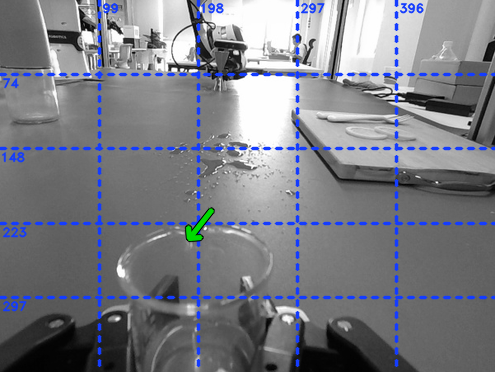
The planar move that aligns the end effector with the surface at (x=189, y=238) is 0.4 inches to the left and 1.2 inches up.
